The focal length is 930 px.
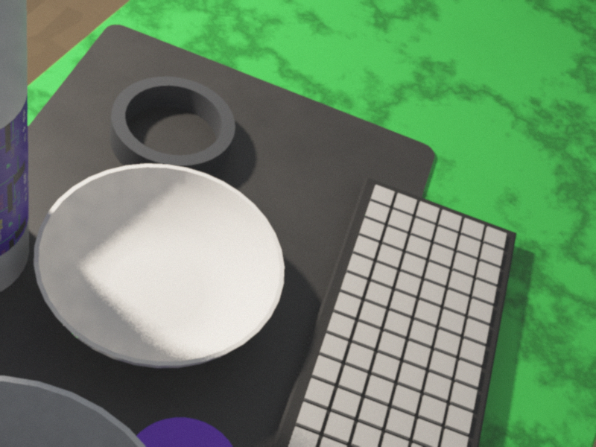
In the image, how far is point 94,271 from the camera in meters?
0.650

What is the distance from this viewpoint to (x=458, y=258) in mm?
714

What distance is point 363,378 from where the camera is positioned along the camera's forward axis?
62.8 centimetres

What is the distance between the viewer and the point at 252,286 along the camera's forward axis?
654mm

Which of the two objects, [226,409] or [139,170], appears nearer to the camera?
[226,409]

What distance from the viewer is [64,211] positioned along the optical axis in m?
0.639

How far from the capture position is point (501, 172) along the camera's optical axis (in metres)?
0.814

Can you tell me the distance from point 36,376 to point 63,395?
0.138 meters

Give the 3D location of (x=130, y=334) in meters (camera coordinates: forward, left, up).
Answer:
(0.625, 0.113, -0.075)

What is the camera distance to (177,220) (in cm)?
68.4

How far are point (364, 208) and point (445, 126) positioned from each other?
15.3cm

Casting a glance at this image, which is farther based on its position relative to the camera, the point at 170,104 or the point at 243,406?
the point at 170,104

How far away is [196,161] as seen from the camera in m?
0.709

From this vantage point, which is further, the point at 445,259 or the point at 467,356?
the point at 445,259

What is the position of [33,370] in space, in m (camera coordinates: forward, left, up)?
(0.599, 0.170, -0.095)

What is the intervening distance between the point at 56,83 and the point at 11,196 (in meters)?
0.223

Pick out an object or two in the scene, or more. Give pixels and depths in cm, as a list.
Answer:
- bowl [159, 265]: 66.6 cm

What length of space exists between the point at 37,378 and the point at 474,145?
433 mm
